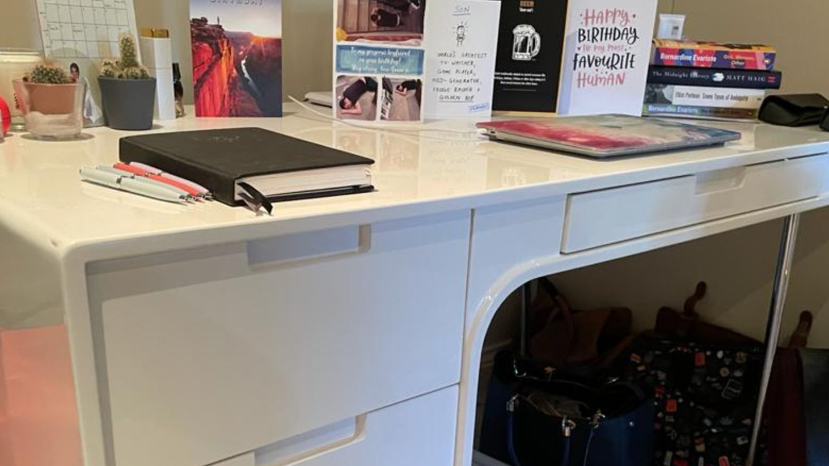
Comparing the photo collage card at (379, 49) and the black notebook at (252, 164), the smaller distance from the camera belongs to the black notebook.
From the viewpoint of this photo, the blue handbag at (576, 440) is 1.71 m away.
The photo collage card at (379, 49) lies at a distance from the black notebook at (252, 164) of about 0.42 m.
Measured end to end, the black notebook at (252, 164) is approximately 0.21 m.
